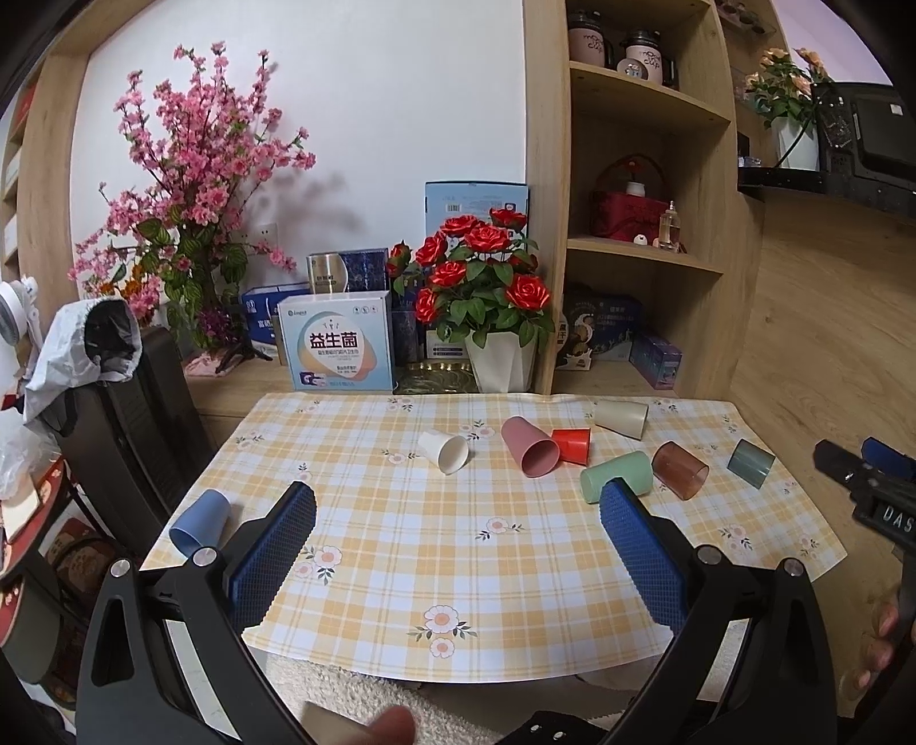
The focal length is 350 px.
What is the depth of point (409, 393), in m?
0.849
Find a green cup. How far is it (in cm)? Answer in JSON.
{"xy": [634, 466], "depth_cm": 47.3}
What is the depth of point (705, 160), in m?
0.575
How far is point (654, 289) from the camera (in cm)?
94.5
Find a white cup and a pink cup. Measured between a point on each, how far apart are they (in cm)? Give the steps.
White cup: pixel (446, 451), depth ≈ 56.3 cm
Pink cup: pixel (545, 456), depth ≈ 57.1 cm
Offset in the image plane ≈ 16.5 cm
Depth offset = 57.1 - 56.3 = 0.8 cm
Distance = √(offset in the image plane² + depth offset²) = √(16.5² + 0.8²) = 16.5 cm
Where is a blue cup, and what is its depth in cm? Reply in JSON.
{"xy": [198, 526], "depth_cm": 35.0}
